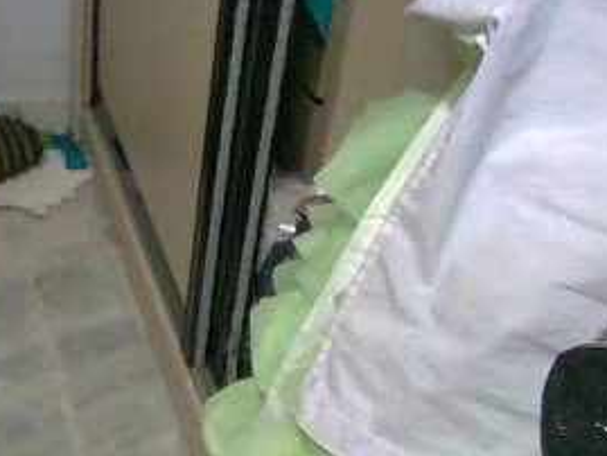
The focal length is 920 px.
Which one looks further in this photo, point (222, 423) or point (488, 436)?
point (222, 423)

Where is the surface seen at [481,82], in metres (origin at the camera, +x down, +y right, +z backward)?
(-0.093, 0.113, -0.628)

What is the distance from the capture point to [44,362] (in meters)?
1.26

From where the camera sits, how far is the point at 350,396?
67.7 centimetres

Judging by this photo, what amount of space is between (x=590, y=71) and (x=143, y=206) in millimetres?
958

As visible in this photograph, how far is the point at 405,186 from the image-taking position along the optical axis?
68.0cm

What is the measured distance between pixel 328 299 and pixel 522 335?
0.684ft

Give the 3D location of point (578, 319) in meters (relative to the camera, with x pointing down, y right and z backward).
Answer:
(0.058, 0.169, -0.594)

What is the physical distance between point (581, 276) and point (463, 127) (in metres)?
0.12

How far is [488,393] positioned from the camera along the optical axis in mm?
615

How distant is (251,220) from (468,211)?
407 millimetres

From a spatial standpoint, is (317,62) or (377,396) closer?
(377,396)

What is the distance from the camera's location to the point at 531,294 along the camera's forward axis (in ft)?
1.99

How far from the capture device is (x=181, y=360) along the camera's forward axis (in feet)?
3.88

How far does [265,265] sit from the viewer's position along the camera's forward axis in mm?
1056

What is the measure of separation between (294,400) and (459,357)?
17.5 centimetres

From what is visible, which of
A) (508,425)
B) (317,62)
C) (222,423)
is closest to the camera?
(508,425)

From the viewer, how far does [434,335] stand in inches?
25.26

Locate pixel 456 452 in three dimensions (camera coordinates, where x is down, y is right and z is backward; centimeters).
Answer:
(15.2, 10.2, -62.6)

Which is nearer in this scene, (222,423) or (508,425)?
(508,425)

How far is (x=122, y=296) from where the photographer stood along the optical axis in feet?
4.65

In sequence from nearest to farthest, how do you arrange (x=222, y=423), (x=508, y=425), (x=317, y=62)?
(x=508, y=425), (x=222, y=423), (x=317, y=62)

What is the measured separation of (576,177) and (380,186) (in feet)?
0.61
